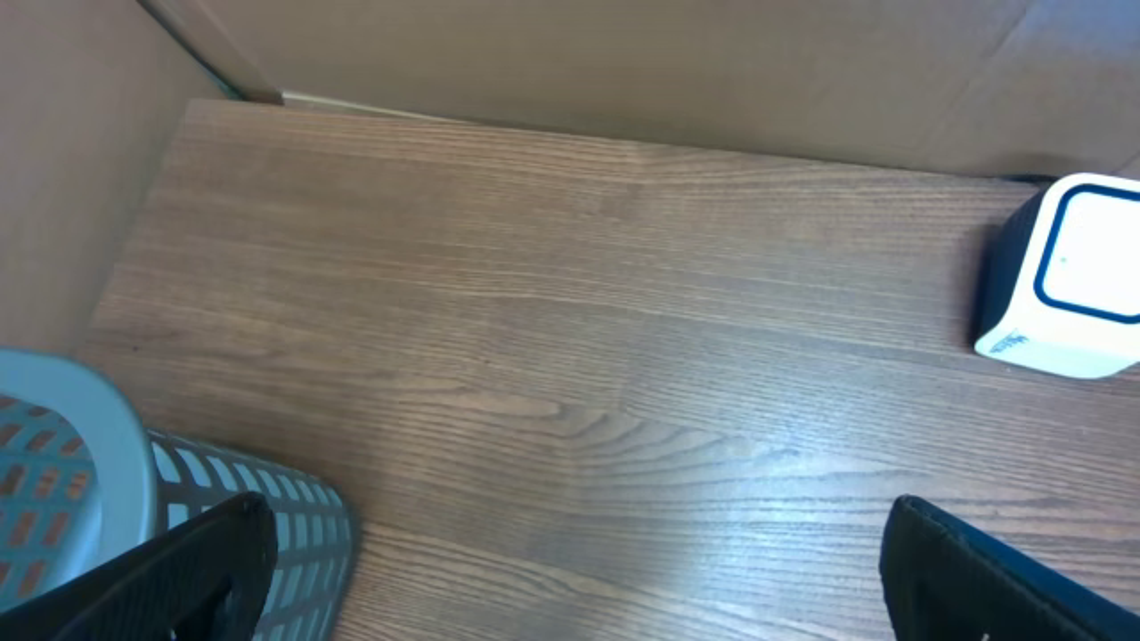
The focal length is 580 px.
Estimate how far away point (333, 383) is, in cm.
51.0
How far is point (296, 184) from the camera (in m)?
0.581
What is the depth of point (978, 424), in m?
0.434
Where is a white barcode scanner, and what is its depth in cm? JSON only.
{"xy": [1058, 321], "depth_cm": 38.8}
